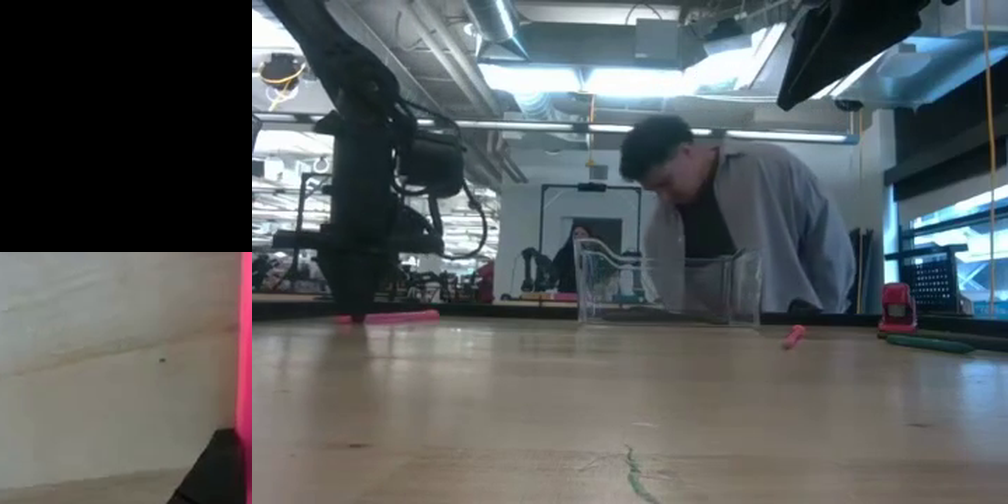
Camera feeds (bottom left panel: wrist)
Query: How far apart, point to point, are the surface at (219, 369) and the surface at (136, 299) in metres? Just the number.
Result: 0.02
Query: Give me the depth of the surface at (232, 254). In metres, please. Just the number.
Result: 0.09
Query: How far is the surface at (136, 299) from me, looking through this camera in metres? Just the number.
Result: 0.10
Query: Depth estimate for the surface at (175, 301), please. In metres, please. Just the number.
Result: 0.10
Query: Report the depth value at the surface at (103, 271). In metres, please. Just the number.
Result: 0.10
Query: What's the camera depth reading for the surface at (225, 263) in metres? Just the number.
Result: 0.09
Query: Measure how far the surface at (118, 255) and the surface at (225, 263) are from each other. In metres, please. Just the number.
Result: 0.02
